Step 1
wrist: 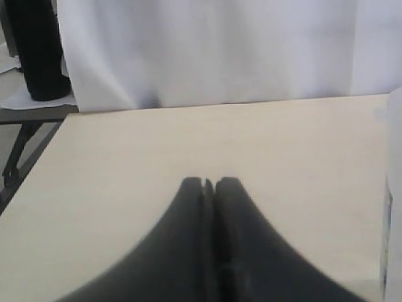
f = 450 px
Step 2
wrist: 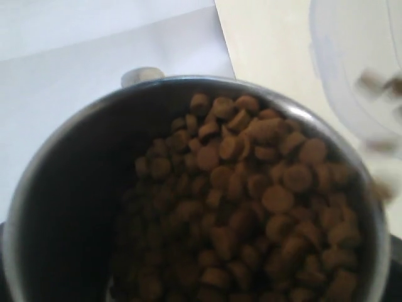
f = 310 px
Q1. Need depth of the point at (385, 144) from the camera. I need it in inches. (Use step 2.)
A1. 12.7 inches

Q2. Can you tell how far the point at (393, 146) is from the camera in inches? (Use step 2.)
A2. 12.4 inches

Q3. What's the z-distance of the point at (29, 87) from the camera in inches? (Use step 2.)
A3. 14.5 inches

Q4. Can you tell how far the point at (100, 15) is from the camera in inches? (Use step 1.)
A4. 25.8 inches

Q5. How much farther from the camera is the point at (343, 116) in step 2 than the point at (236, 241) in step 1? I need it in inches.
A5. 10.6 inches

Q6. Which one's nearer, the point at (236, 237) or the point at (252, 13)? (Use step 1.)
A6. the point at (236, 237)

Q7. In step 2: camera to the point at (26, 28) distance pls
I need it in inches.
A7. 14.2 inches

